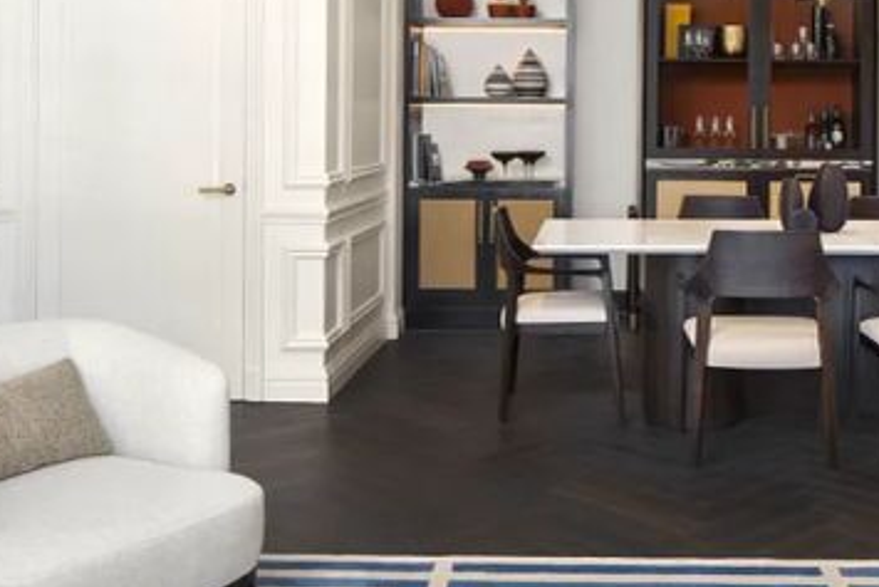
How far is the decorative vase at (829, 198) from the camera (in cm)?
473.4
